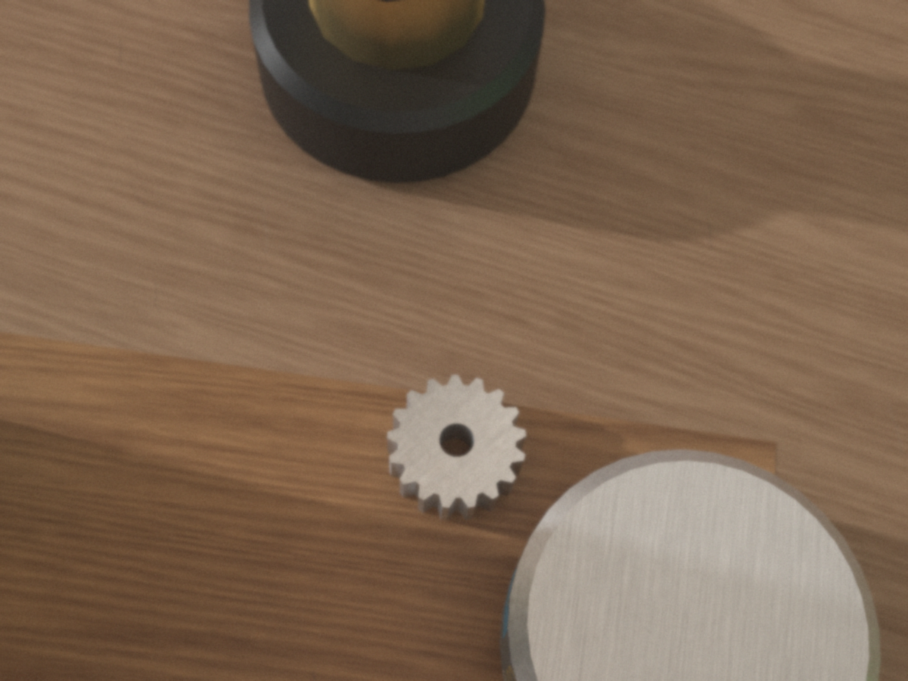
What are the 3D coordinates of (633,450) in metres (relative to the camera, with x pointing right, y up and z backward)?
(0.048, -0.029, -0.332)

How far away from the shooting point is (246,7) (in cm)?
38.0

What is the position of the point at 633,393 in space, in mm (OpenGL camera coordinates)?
(49, -14, -338)

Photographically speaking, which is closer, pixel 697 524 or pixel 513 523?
pixel 697 524

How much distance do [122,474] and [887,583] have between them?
0.200 metres

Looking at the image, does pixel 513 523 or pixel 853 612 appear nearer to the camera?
pixel 853 612

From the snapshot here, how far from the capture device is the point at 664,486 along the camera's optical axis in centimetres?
29.3

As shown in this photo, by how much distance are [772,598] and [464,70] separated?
156mm

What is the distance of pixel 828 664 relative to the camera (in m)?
0.279

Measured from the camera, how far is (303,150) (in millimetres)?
358

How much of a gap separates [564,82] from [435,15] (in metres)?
0.071

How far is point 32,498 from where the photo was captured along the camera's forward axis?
12.66 inches

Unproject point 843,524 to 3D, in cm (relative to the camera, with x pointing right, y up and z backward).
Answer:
(10.2, -4.8, -32.7)

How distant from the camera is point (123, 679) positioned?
30.6 cm

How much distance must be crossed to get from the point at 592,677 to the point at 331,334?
11.9 cm

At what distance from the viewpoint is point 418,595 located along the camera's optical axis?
316 mm

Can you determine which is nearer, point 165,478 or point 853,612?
point 853,612

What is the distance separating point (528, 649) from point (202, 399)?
0.372 ft

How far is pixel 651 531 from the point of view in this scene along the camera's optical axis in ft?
0.947

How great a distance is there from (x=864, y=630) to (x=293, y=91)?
195 millimetres

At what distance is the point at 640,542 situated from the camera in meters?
0.287
